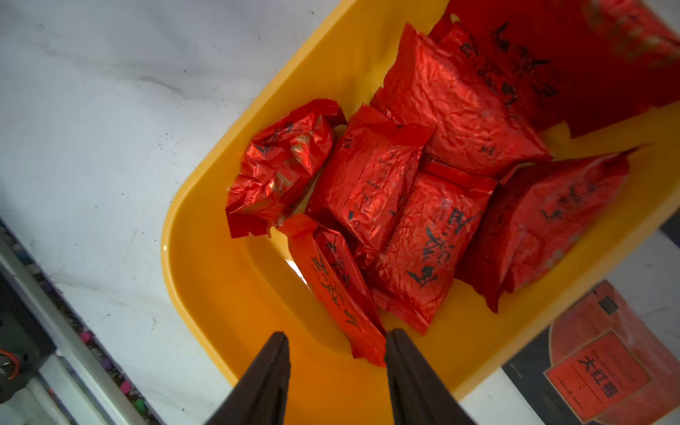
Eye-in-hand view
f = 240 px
Query: Looking through the camera, which side of the red-orange emblem near <602, 367> does the slim red foil sachet near <339, 291> sit on, right or left?
Result: left
Query: To pan the camera from the slim red foil sachet near <339, 291> toward the red-orange emblem near <602, 367>, which way should it turn, left or right?
Result: right
